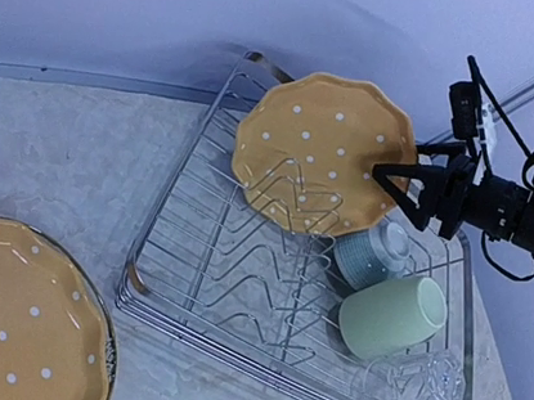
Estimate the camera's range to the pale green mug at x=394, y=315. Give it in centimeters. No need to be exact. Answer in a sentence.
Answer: The camera is separated from the pale green mug at x=394, y=315 by 46 cm.
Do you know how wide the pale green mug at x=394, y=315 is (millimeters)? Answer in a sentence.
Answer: The pale green mug at x=394, y=315 is roughly 76 mm across.
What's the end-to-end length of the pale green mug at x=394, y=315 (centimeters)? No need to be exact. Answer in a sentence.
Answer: In real life, the pale green mug at x=394, y=315 is about 12 cm long.
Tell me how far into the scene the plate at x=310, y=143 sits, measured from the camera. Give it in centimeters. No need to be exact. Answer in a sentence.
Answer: From the viewpoint of this photo, the plate at x=310, y=143 is 47 cm away.
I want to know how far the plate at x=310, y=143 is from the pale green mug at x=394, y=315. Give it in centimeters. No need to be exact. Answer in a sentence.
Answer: In the real scene, the plate at x=310, y=143 and the pale green mug at x=394, y=315 are separated by 20 cm, point to point.
